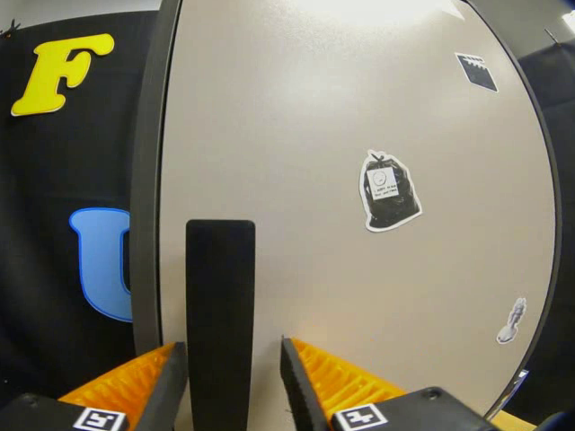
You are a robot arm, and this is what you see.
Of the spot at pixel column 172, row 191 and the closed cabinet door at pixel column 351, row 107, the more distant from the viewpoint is the closed cabinet door at pixel column 351, row 107.
